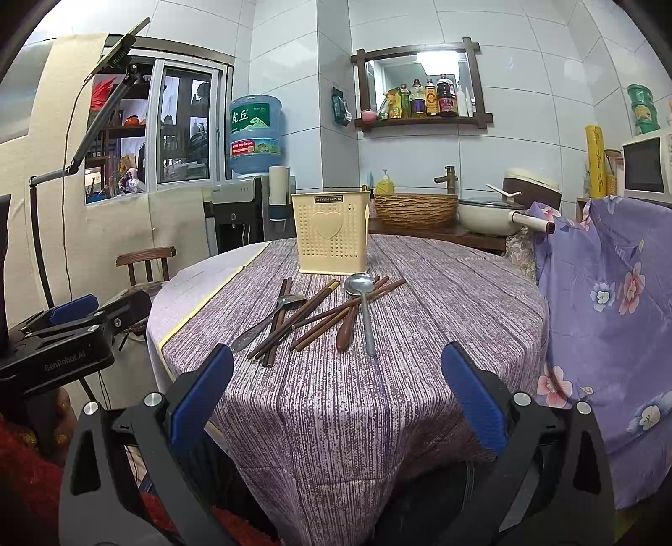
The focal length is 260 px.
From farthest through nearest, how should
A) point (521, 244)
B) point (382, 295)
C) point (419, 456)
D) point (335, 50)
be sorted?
point (335, 50) → point (521, 244) → point (382, 295) → point (419, 456)

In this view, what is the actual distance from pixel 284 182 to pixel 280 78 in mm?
670

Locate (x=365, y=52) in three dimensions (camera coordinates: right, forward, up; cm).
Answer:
(17.3, 115.4, 134.1)

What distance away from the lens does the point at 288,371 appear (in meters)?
0.224

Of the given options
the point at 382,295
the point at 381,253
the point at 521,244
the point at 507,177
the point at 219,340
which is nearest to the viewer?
the point at 219,340

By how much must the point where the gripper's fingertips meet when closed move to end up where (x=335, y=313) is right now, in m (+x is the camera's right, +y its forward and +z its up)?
(-0.003, 0.198, -0.018)

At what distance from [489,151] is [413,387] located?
134.4 centimetres

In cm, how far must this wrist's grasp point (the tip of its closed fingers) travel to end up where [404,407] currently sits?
9.8

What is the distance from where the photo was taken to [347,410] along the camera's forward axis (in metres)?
0.176

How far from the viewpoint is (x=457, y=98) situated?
38.79 inches

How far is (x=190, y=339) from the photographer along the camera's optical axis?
269 millimetres

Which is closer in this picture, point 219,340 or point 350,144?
point 219,340

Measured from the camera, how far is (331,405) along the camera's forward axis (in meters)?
0.182

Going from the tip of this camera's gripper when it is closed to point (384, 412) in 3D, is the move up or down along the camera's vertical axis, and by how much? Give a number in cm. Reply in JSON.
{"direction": "down", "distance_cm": 7.1}

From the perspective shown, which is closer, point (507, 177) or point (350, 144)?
point (507, 177)

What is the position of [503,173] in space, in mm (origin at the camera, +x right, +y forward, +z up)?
(861, 1063, 503)

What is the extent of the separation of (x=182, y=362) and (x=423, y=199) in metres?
0.943

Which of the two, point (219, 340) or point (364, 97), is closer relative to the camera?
point (219, 340)

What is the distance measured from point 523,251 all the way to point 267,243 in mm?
887

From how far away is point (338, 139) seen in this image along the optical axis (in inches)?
47.89

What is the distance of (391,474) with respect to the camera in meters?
0.179

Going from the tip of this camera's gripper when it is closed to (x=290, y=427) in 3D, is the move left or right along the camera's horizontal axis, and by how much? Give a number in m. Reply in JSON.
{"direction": "left", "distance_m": 0.039}

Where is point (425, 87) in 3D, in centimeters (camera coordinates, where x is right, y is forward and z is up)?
(46.7, 105.7, 96.9)

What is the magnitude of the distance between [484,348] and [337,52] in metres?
1.581

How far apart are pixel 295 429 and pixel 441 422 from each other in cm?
12.5

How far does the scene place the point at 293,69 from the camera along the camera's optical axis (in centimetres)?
102.9

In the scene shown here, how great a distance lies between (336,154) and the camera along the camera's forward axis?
1.219m
